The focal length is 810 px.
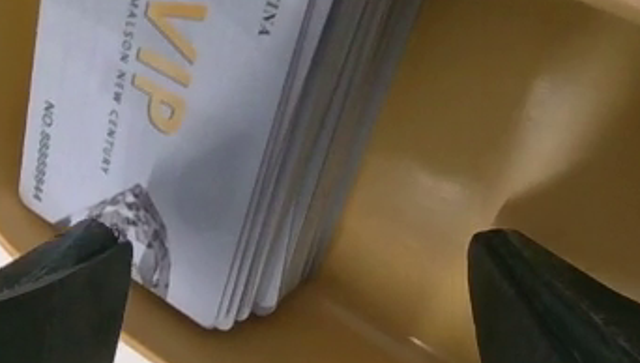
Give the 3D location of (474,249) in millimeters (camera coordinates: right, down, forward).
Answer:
(28, 12, 150)

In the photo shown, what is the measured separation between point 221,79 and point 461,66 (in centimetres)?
4.6

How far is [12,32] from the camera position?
0.553 ft

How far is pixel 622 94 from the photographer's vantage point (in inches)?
5.53

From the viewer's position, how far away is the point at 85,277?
0.123 m

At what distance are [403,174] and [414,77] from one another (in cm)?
2.1

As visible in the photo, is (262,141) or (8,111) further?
(8,111)

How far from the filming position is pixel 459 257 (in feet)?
0.547

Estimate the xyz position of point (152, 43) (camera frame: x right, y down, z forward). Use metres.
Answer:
(-0.029, -0.024, 0.140)

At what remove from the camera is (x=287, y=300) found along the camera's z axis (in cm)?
17.7

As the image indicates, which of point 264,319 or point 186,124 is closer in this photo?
point 186,124

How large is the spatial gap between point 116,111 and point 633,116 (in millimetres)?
93

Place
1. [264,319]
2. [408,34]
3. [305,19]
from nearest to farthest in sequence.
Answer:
[305,19], [408,34], [264,319]

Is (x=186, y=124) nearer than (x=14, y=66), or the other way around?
(x=186, y=124)

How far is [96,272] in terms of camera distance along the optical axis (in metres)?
0.128

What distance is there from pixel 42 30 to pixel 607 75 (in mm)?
104

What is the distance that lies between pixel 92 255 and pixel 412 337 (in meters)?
0.078

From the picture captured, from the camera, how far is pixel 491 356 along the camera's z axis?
0.448 feet

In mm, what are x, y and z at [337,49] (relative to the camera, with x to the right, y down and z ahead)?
(3, -22, 132)

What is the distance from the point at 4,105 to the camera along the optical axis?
0.575ft

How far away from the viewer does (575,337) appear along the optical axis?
0.095 metres

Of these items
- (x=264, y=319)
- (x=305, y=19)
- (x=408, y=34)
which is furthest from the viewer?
(x=264, y=319)

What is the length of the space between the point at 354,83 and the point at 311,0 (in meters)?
0.024
